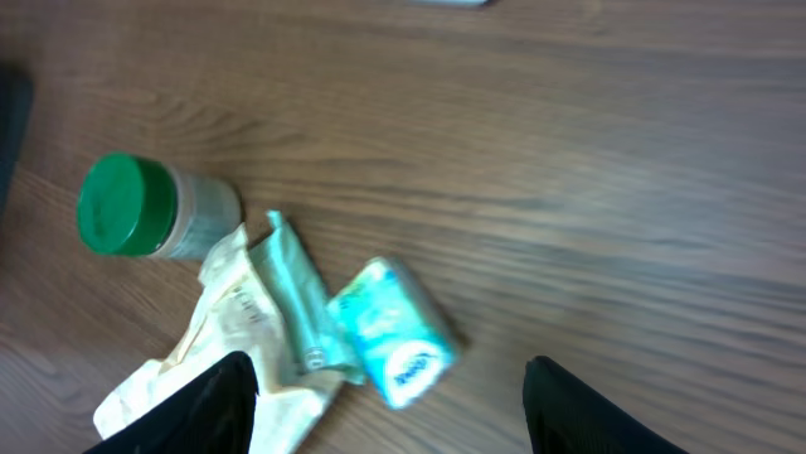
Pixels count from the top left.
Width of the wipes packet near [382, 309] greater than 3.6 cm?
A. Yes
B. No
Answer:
A
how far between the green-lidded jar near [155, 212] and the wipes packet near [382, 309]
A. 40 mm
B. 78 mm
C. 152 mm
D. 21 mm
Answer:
C
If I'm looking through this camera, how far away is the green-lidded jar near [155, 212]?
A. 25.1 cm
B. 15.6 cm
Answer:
A
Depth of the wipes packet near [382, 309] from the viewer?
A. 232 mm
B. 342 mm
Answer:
A
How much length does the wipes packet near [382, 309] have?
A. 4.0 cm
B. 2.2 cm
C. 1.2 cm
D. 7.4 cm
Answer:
D
